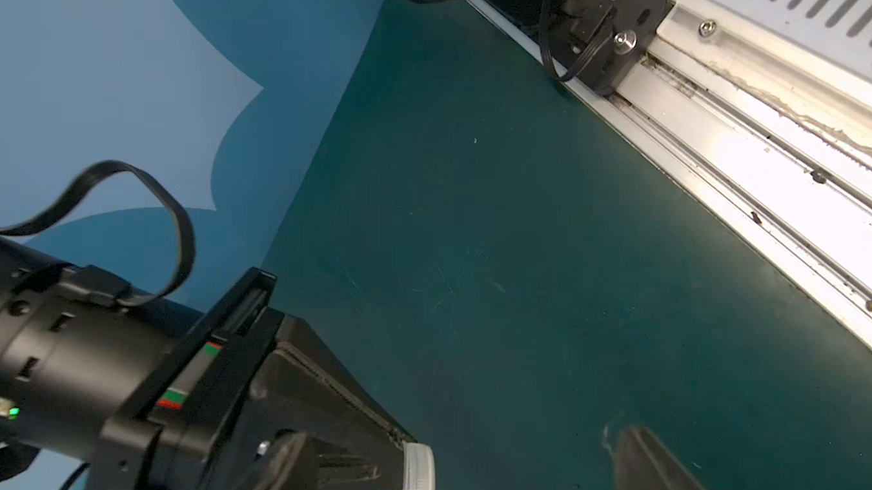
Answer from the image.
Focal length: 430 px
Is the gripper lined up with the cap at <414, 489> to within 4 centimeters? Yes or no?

No

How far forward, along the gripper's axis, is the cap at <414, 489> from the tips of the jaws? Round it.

3 centimeters

